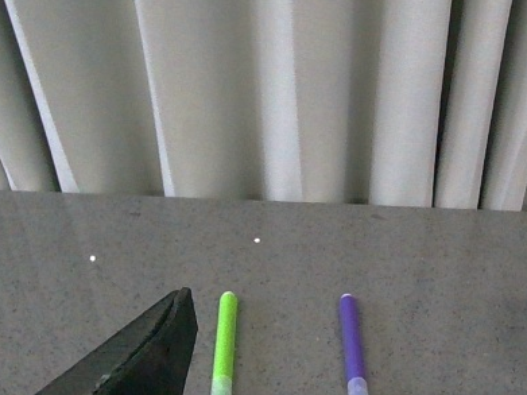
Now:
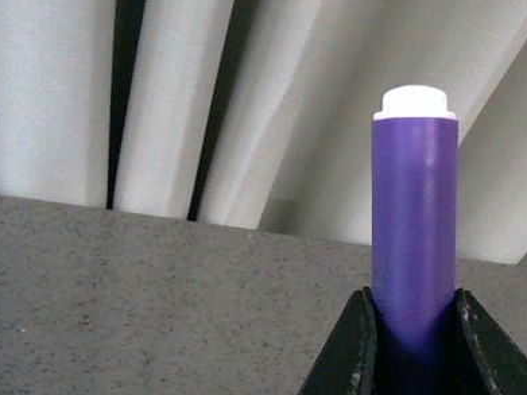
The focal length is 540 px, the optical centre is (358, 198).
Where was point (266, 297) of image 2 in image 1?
out of view
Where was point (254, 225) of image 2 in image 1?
[519, 208]
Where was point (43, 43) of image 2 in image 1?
[411, 116]
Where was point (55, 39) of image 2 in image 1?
[416, 113]
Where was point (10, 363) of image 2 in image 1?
[420, 270]
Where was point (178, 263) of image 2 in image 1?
[482, 228]
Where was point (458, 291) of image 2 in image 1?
on the gripper
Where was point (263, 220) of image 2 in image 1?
[523, 205]
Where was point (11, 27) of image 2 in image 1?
[396, 112]
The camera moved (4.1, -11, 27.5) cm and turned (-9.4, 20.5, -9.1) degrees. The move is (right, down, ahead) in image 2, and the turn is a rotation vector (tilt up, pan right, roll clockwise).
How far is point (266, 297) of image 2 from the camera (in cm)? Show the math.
Match in image 1: out of view, so can't triangulate
Depth ≈ 37.8 cm
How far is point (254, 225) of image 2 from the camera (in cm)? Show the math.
Match in image 1: (519, 208)
Lens distortion: small
Without the rotation = (519, 208) rotated by (9.4, -20.5, 9.1) degrees = (326, 129)
Disparity in y = 129 − 225 = -96 px
Pixels from centre = 129 − 198 = -69 px
Depth = (focal length × move down − pixels from centre × move ahead) ÷ disparity = (540 × (-11) − (-69) × 27.5) ÷ (-96) = (-5940 − (-1897.5)) ÷ (-96) = -4042.5 ÷ (-96) = 42.1 cm
